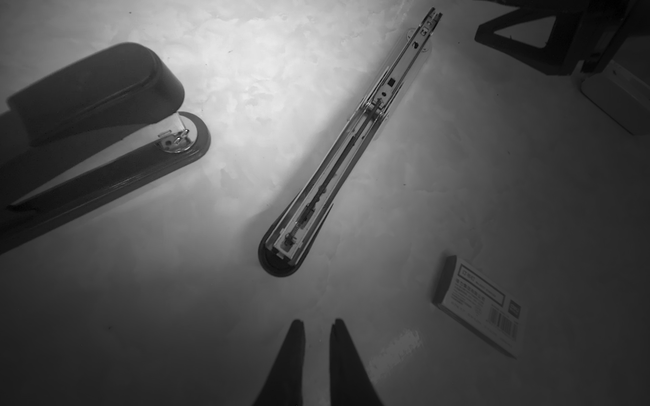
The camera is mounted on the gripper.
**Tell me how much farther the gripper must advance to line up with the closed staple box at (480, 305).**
5.8cm

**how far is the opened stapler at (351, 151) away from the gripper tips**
14.1cm

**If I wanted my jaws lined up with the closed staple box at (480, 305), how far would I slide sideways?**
12.6cm to the right

